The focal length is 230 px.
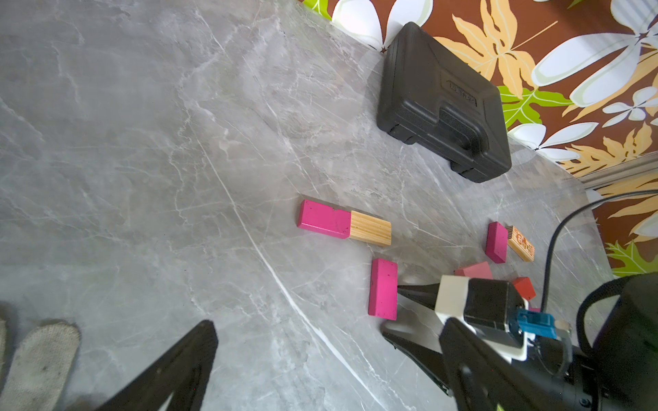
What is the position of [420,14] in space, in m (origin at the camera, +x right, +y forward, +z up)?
(0.162, 0.402, 0.308)

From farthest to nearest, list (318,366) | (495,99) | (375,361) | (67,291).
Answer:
1. (495,99)
2. (375,361)
3. (318,366)
4. (67,291)

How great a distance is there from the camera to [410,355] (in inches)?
9.10

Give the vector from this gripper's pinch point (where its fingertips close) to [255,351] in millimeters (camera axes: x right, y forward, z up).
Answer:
(-65, 111, -75)

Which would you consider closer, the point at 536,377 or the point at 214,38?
the point at 536,377

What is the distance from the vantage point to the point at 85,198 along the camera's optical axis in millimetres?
191

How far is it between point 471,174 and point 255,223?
0.36 meters

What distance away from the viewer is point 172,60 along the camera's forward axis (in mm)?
259

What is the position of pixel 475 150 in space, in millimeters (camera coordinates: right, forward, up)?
(237, 369, 78)

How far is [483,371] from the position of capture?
70 millimetres

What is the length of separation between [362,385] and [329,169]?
8.97 inches

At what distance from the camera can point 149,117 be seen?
230 mm

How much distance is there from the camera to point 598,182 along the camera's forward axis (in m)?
0.67

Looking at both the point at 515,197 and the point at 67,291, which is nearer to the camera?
the point at 67,291

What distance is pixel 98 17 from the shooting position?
240 millimetres

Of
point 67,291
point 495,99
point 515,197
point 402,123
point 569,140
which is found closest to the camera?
point 67,291

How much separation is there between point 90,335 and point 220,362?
0.306 feet

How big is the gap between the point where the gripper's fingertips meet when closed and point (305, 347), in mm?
154

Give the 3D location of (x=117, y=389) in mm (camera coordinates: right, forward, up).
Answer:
(-151, 165, -125)

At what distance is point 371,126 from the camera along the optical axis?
1.180 feet

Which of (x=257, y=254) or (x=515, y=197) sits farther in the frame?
(x=515, y=197)

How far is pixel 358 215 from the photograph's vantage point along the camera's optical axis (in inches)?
11.05

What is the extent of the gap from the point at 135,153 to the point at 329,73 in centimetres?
27.2

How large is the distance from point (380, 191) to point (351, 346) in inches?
7.29

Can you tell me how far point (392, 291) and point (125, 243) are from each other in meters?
0.26

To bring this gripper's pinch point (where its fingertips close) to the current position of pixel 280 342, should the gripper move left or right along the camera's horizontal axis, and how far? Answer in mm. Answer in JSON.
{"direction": "left", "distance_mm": 44}

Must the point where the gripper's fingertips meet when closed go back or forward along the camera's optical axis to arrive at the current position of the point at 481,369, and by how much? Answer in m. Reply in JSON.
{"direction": "back", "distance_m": 0.024}
